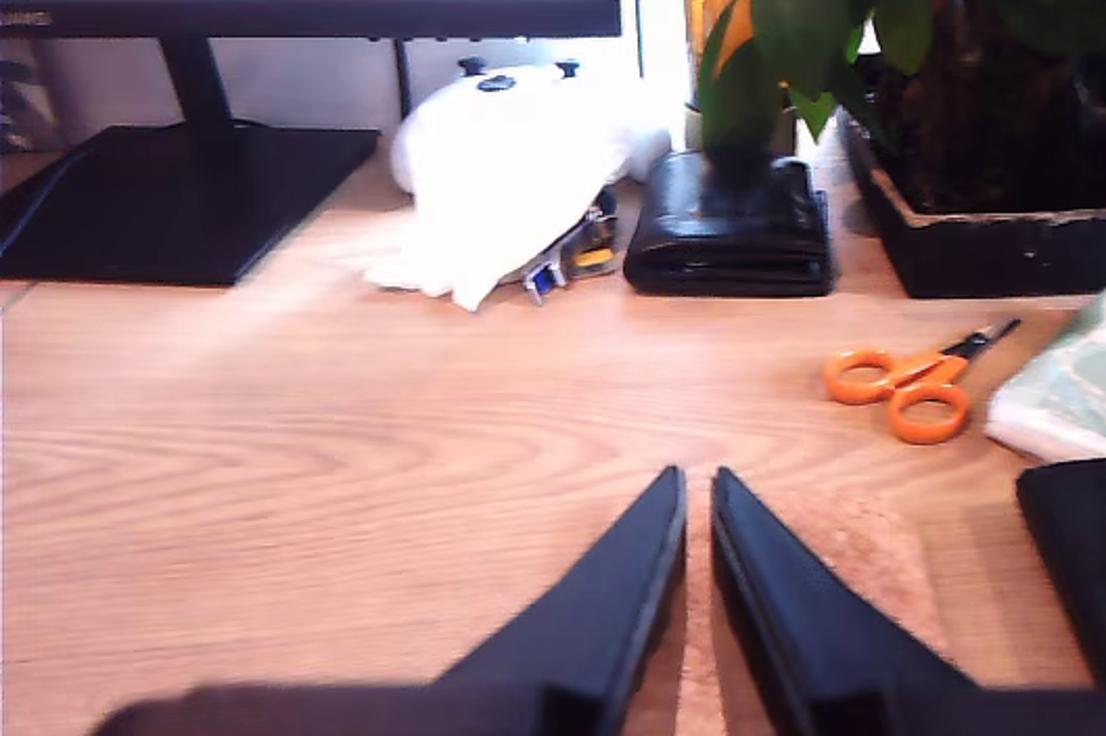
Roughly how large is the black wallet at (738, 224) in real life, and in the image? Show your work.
True span ≈ 8.9 cm
Edge pixels: (638, 224), (826, 224)
Span in pixels = 826 − 638 = 188 px
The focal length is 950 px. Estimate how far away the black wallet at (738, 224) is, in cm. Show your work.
Distance = focal length × true span ÷ span in pixels = 950 × 8.9 ÷ 188 = 45.0 cm
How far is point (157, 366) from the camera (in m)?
0.401
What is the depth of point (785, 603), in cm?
9.1
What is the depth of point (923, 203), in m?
0.450
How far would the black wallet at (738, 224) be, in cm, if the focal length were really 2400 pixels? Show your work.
Distance = focal length × true span ÷ span in pixels = 2400 × 8.9 ÷ 188 = 113.6 cm
